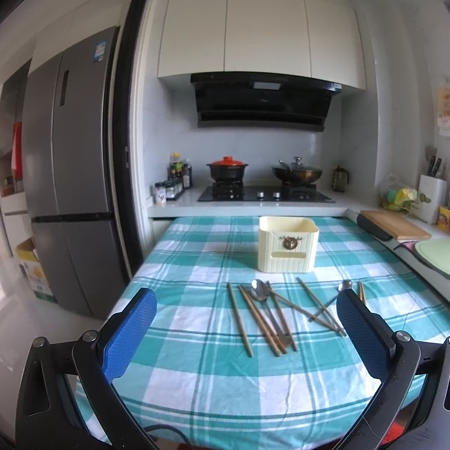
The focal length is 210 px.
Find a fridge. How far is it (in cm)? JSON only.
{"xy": [75, 138], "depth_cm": 76.6}
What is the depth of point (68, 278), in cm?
105.4
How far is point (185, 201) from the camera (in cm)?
108.1
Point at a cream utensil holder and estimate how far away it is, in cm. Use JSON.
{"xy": [288, 241], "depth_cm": 54.5}
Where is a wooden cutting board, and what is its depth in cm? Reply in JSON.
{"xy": [398, 227], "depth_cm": 70.6}
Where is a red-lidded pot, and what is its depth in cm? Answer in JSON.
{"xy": [227, 169], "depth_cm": 117.1}
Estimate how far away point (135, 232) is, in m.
0.951
